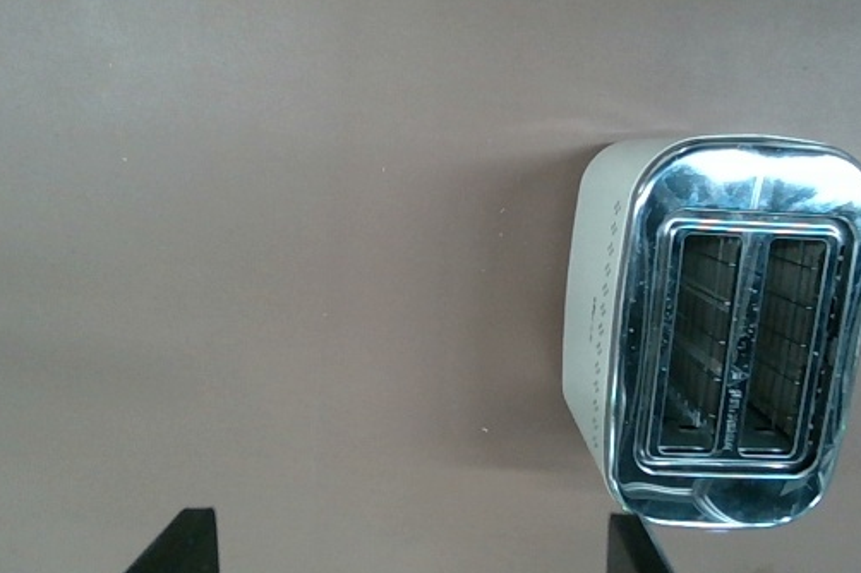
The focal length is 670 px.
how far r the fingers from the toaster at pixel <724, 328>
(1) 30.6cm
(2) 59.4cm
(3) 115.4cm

(1)

